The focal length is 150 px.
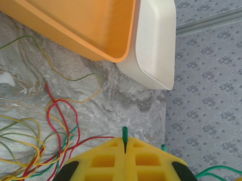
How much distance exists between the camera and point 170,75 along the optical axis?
0.52m

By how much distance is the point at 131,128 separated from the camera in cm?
43.4

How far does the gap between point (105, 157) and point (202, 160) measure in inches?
26.14

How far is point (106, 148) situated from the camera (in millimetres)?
75

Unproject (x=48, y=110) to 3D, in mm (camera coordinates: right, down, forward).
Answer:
(-120, 33, 240)

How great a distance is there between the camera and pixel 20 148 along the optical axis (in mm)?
209

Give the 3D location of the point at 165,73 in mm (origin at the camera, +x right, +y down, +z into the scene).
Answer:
(154, -60, 531)

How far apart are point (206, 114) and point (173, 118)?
0.14 metres

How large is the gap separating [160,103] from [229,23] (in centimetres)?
45.6

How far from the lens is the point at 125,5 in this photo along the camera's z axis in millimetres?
344

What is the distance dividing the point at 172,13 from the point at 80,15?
0.42 metres

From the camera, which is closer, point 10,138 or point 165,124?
point 10,138

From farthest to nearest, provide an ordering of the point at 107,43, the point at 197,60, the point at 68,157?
the point at 197,60, the point at 107,43, the point at 68,157

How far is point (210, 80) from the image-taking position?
0.63 meters

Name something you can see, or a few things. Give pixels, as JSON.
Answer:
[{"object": "green cable", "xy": [124, 130]}]

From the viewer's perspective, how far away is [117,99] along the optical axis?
38.9cm

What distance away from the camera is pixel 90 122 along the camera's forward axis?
1.031 feet

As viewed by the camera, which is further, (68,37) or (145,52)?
(145,52)
